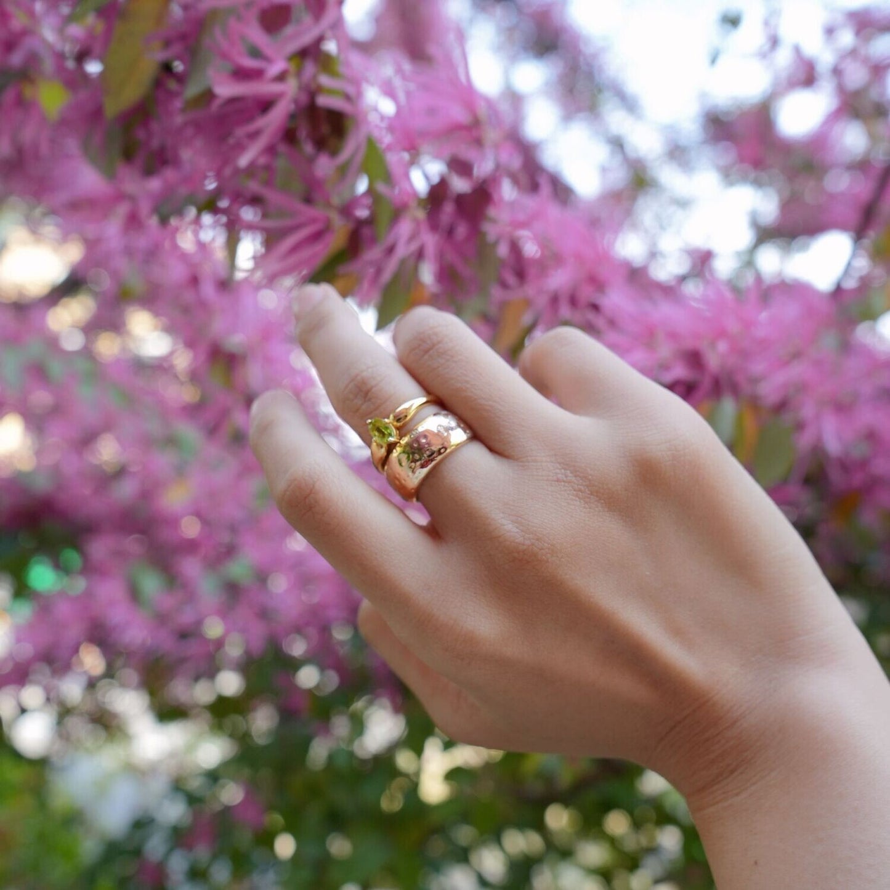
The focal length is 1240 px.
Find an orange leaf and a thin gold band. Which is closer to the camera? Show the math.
Orange leaf: pixel (510, 325), depth ≈ 32.9 cm
Thin gold band: pixel (393, 428), depth ≈ 25.2 cm
Depths: 25.2 < 32.9
Closer to the camera: thin gold band
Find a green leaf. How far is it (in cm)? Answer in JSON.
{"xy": [374, 179], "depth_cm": 27.8}
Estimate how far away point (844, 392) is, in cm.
34.6
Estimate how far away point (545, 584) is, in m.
0.246
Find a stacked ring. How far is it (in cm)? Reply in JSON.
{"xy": [414, 443], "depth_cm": 24.8}
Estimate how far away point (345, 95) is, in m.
0.278
